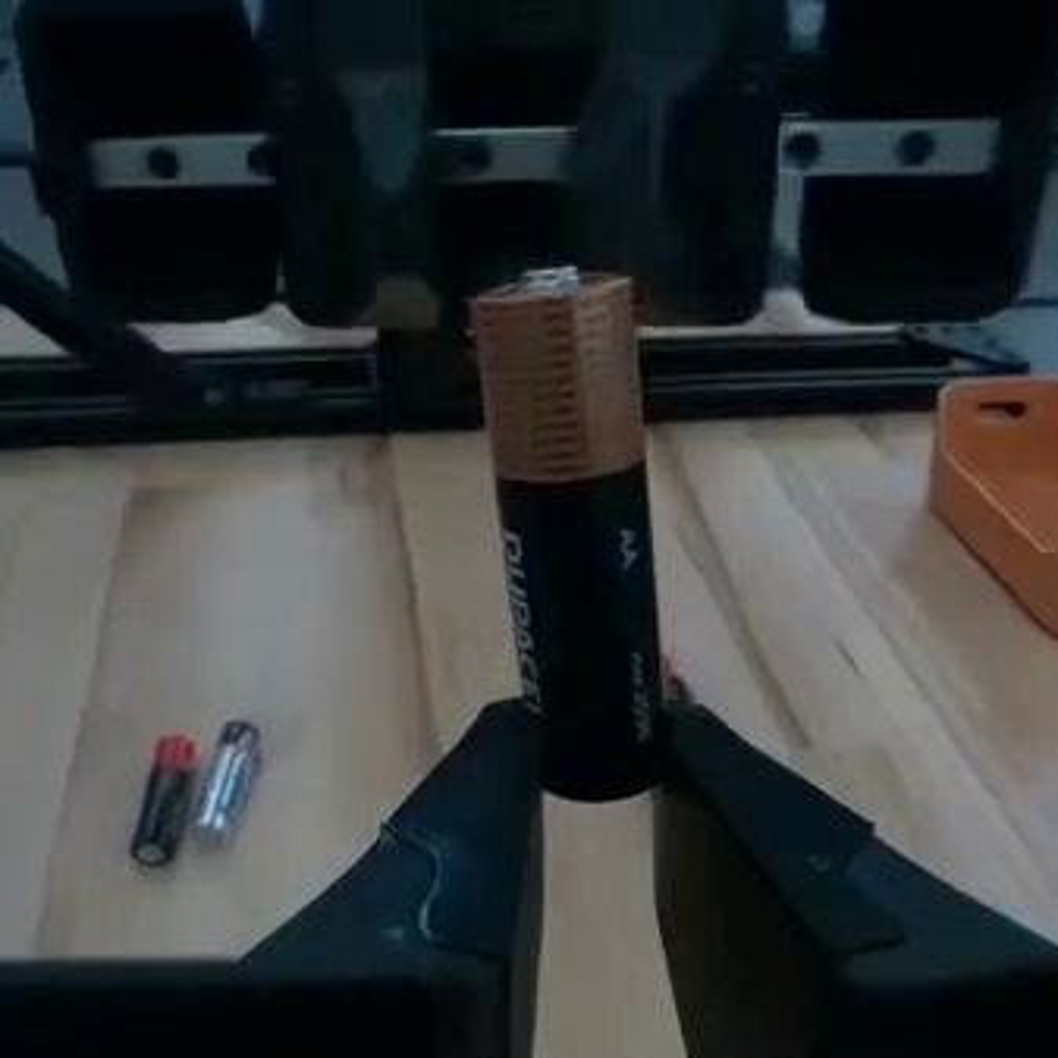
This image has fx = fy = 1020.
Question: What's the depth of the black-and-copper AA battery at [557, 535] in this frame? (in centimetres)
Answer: About 9 centimetres.

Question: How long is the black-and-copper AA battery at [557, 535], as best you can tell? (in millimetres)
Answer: About 49 millimetres.

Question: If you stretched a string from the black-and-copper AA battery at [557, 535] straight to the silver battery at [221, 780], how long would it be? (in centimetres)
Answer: About 30 centimetres.

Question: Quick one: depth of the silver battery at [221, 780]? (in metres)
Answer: About 0.36 metres.

